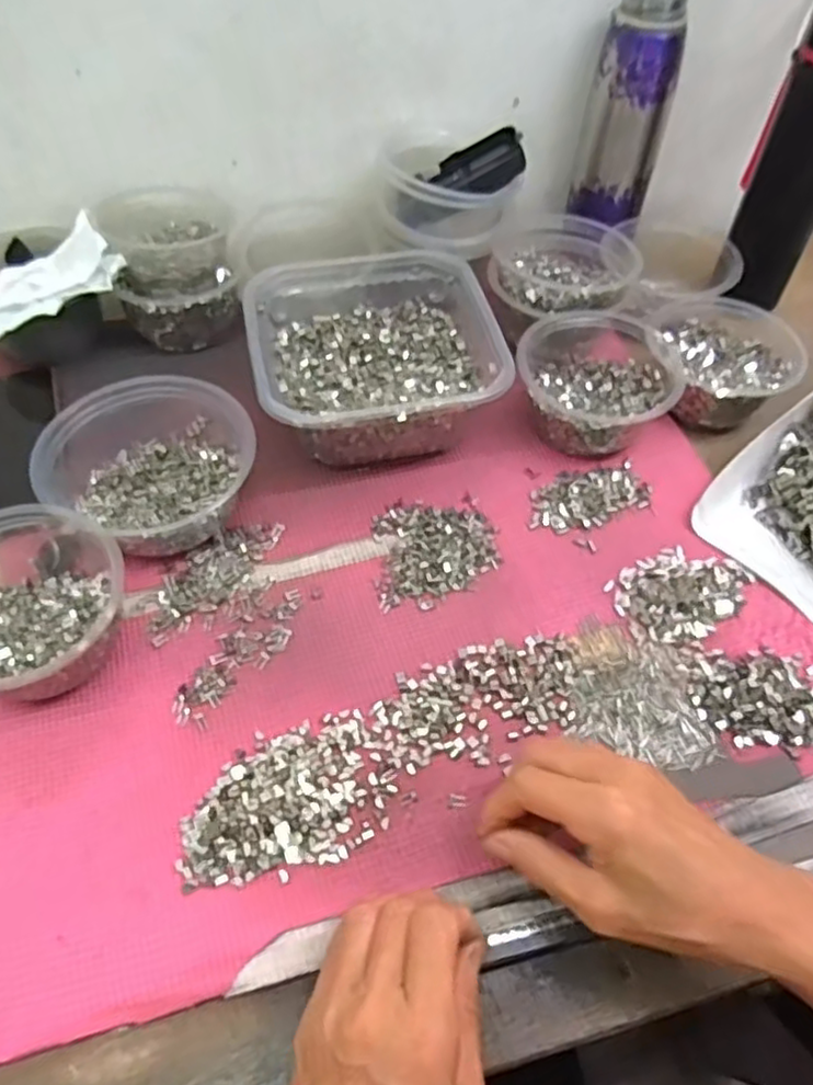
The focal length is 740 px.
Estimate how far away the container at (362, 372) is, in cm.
54.9
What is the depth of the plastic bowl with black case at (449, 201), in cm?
59.7
